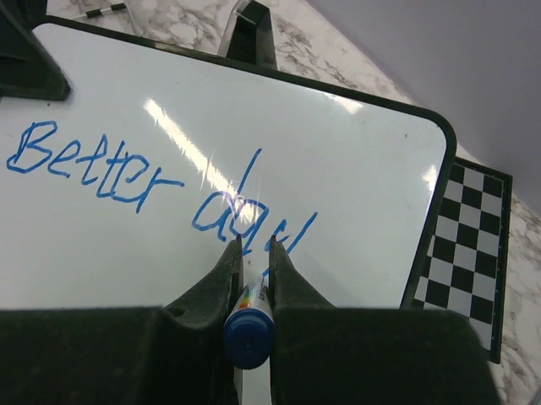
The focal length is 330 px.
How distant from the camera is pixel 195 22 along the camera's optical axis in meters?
0.643

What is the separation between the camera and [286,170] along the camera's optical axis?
19.6 centimetres

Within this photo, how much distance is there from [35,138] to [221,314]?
8.60 inches

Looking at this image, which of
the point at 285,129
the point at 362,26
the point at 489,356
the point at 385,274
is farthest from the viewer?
the point at 362,26

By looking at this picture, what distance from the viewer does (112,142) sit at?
21.1cm

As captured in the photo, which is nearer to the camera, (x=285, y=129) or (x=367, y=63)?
(x=285, y=129)

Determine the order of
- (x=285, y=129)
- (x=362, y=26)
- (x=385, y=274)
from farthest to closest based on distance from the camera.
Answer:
1. (x=362, y=26)
2. (x=285, y=129)
3. (x=385, y=274)

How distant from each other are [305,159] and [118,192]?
0.117 metres

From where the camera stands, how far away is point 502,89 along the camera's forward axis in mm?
505

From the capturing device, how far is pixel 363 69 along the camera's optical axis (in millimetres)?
651

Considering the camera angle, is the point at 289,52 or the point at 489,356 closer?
the point at 489,356

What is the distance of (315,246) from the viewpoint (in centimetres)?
18.6

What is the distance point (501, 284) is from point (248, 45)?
517 mm

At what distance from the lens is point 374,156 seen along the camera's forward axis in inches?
7.73

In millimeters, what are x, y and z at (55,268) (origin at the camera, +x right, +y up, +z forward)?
(-131, -39, 197)

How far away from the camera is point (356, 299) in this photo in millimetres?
179

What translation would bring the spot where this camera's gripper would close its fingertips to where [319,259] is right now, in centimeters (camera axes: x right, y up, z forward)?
(3.2, -1.1, 3.5)

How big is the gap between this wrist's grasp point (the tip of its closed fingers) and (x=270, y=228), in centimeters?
4.1

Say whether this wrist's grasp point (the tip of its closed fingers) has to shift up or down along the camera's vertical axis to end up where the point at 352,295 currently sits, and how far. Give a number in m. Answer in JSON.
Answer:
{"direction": "down", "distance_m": 0.030}

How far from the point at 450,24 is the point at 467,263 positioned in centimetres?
37.4

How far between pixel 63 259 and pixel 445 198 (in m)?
0.546

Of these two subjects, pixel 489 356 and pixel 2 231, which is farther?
pixel 489 356

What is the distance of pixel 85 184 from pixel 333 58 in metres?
0.573

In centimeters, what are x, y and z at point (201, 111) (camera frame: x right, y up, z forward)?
(-4.5, 5.9, 21.0)

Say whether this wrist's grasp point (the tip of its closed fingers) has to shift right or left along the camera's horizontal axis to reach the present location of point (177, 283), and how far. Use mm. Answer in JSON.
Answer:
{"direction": "left", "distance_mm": 49}

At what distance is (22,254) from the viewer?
0.201m

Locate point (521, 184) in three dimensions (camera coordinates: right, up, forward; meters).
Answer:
(0.438, 0.035, 0.576)
